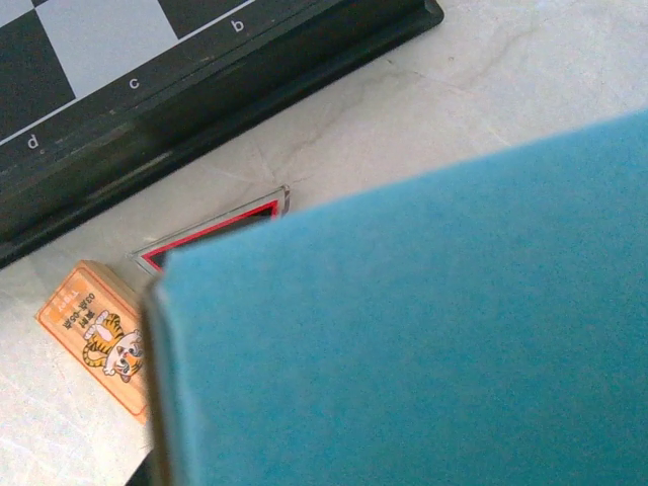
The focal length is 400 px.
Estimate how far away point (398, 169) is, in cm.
15.9
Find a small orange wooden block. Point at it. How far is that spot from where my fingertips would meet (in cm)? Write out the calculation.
Where the fingertips would meet: at (321, 394), depth ≈ 9.3 cm
Small orange wooden block: at (88, 314), depth ≈ 14.8 cm
Forward = object depth - fingertip depth = 14.8 - 9.3 = 5.5 cm
Right of the fingertips ≈ -8.7 cm
Down from the fingertips ≈ -0.9 cm
Total distance = √(forward² + right² + down²) = √(5.5² + (-8.7)² + (-0.9)²) = 10.3 cm
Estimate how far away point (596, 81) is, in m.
0.156
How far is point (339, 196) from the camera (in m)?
0.159
